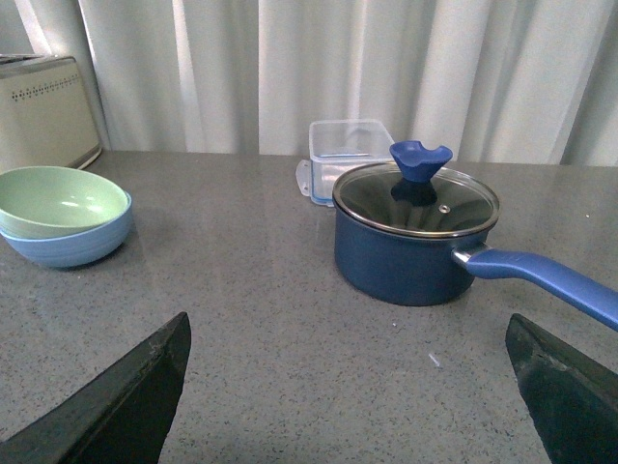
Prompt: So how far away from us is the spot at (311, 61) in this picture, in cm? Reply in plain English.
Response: The distance between the lens and the spot at (311, 61) is 70.2 centimeters.

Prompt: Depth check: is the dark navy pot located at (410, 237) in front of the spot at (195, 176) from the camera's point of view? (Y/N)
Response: Y.

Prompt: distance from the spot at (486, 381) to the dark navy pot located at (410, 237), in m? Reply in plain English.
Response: Taking depth into account, the spot at (486, 381) and the dark navy pot located at (410, 237) are 0.133 meters apart.

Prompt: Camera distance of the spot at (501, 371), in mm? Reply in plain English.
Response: The spot at (501, 371) appears at a camera distance of 321 millimeters.

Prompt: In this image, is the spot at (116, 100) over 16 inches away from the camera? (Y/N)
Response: Y.

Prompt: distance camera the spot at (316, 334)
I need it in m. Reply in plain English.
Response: In camera coordinates, the spot at (316, 334) has a depth of 0.356 meters.

